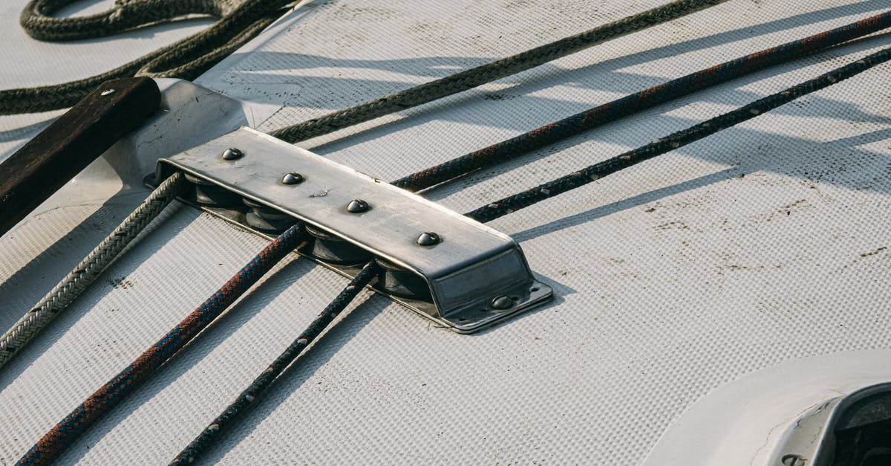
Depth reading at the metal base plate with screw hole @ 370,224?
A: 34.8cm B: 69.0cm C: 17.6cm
B
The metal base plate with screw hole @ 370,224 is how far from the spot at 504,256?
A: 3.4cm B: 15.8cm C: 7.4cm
C
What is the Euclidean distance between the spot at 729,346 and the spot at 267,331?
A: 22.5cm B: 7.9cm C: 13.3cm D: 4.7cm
A
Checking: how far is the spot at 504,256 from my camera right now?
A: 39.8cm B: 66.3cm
B
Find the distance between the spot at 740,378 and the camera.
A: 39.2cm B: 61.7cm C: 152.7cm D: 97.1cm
B
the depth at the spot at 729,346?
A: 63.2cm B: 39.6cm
A
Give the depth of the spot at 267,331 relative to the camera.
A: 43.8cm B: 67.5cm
B
